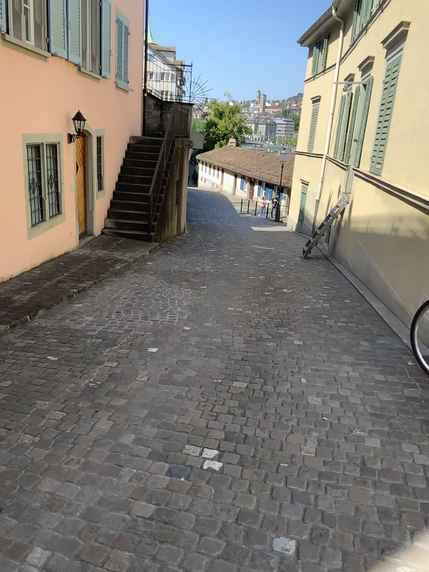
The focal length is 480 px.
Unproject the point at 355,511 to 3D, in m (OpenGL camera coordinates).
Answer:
(0.64, -1.04, -2.18)

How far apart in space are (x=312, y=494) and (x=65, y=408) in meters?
1.58

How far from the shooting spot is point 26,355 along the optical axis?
380 cm

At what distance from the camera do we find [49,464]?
240 cm

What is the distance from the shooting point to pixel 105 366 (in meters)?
3.67

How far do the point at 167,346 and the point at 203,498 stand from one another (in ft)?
6.52

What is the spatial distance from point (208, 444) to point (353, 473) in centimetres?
78

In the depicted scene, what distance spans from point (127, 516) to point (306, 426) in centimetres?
124

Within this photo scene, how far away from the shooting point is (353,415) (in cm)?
304

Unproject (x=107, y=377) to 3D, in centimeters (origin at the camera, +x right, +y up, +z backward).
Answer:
(-79, -68, -347)

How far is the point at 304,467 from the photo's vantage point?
249 centimetres

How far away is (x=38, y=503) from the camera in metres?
2.13

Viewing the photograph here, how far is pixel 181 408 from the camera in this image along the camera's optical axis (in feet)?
10.00

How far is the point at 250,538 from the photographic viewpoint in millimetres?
1983

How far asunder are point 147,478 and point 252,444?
0.64 m

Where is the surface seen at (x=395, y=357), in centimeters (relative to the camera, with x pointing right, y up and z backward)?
(151, -62, -402)

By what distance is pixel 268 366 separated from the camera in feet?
12.4
